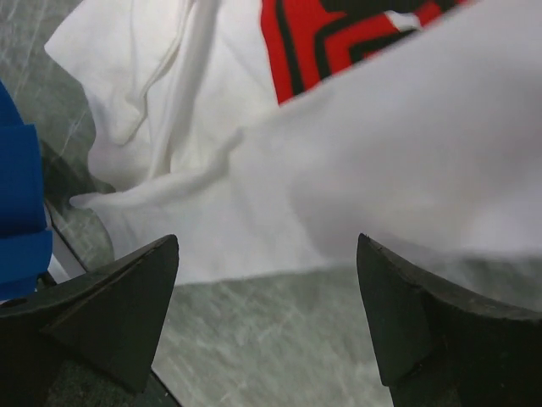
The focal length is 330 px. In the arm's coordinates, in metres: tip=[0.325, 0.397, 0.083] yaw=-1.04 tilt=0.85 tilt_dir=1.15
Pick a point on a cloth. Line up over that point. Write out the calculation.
Cloth: pixel (411, 150)
Going straight down, the gripper lands at: (327, 214)
Gap right in the picture: about 0.045 m
Gap up in the picture: about 0.040 m
Picture right, in the arm's axes = (cos(yaw), sin(yaw)) = (cos(-1.04), sin(-1.04)) = (0.506, -0.862)
Picture up, in the arm's axes = (-sin(yaw), cos(yaw)) = (0.862, 0.506)
Move = gap right * picture right + gap up * picture up = 0.045 * (0.506, -0.862) + 0.040 * (0.862, 0.506) = (0.057, -0.019) m
Goal = tip + move = (0.325, 0.397) + (0.057, -0.019) = (0.382, 0.378) m
Distance to move = sqrt(0.057^2 + (-0.019)^2) = 0.060 m
Lined up before moving (within 0.02 m)? 0.060 >= 0.02, so no
